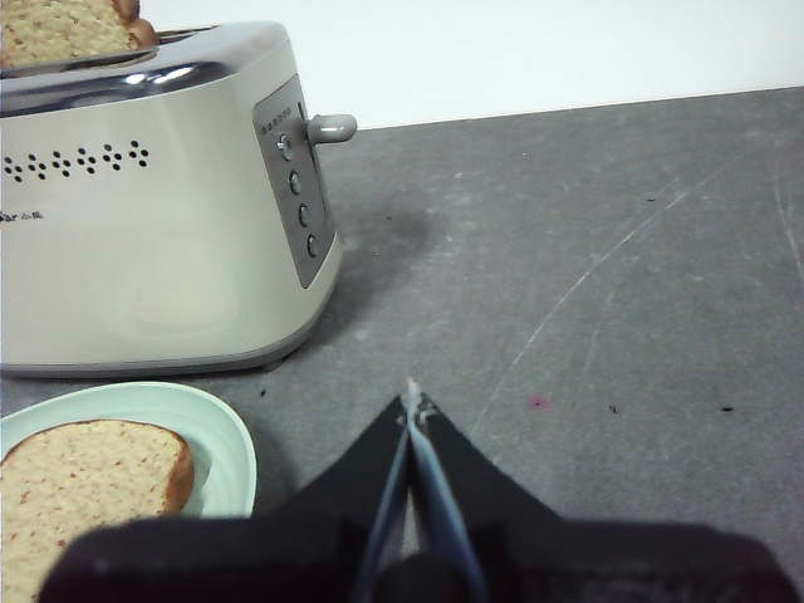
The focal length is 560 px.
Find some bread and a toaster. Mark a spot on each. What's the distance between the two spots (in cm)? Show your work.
Bread: pixel (77, 478), depth: about 27.3 cm
Toaster: pixel (168, 238), depth: about 29.5 cm
Difference in the image plane: about 12.3 cm
Depth difference = 29.5 - 27.3 = 2.2 cm
Total distance = sqrt(difference in the image plane^2 + depth difference^2) = sqrt(12.3^2 + 2.2^2) = 12.5 cm
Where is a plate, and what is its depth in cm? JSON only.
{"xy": [214, 430], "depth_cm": 29.8}
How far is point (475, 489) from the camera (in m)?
0.087
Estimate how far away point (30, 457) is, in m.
0.289
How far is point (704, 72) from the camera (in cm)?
67.0
